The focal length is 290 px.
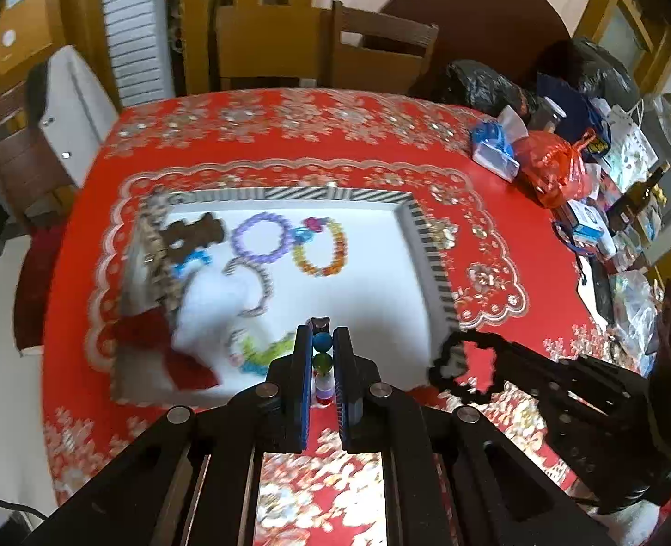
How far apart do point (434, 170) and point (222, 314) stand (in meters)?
0.403

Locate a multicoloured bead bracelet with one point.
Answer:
[323,352]

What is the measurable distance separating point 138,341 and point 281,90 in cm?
52.2

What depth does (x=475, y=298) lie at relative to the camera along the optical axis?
33.5cm

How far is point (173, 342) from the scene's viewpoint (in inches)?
8.02

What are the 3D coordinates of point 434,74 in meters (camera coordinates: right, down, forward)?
(0.383, -0.736, 0.833)

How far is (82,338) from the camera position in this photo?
0.210m

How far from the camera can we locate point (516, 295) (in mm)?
355

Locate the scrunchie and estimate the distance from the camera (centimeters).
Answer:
(456, 364), 25.5 centimeters

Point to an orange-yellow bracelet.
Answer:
(324, 253)

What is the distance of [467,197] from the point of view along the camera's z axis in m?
0.432

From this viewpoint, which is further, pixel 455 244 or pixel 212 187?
pixel 455 244

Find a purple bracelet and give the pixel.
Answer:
(262, 239)

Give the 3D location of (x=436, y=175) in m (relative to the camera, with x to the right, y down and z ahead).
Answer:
(0.171, -0.162, 0.440)

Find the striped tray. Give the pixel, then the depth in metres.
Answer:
(430, 253), 0.315 metres

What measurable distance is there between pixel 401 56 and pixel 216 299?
985 millimetres

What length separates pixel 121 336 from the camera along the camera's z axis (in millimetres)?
191

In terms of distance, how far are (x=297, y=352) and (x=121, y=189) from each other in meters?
0.382

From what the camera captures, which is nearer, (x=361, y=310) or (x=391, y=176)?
(x=361, y=310)

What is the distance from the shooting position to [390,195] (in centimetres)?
34.0

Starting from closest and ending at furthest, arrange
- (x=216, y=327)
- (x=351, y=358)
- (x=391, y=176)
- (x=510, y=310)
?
(x=351, y=358)
(x=216, y=327)
(x=510, y=310)
(x=391, y=176)

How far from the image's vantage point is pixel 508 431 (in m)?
0.256
